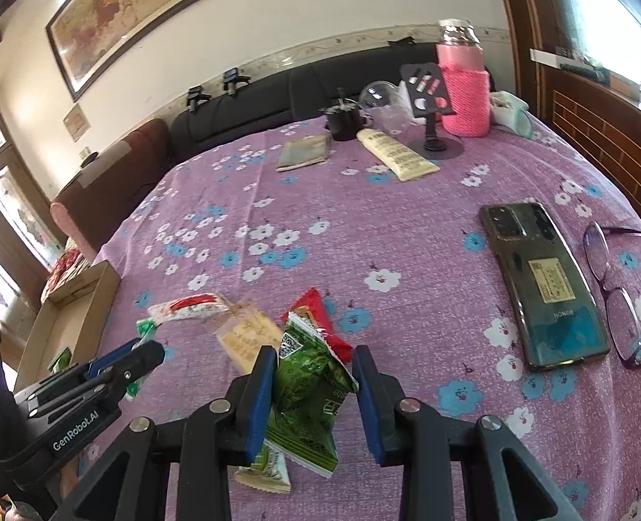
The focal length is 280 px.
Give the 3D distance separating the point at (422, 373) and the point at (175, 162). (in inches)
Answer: 70.2 in
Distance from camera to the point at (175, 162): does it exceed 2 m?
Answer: No
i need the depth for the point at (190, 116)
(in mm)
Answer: 1351 mm
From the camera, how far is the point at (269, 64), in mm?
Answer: 1293 mm
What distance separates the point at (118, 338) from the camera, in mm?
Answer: 248 mm
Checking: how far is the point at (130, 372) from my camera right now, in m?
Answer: 0.132 m
